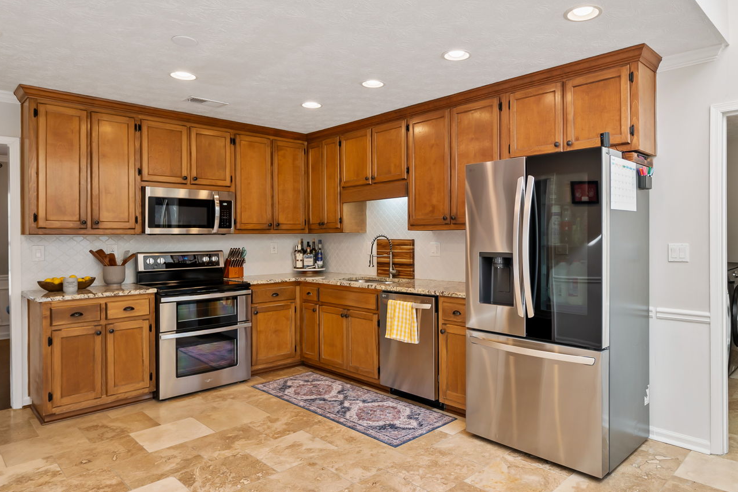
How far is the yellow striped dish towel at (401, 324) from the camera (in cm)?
387.7
